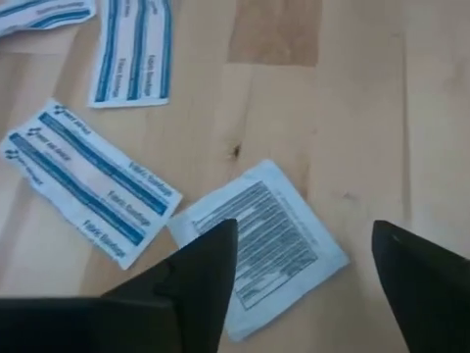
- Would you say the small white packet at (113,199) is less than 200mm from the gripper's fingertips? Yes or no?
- Yes
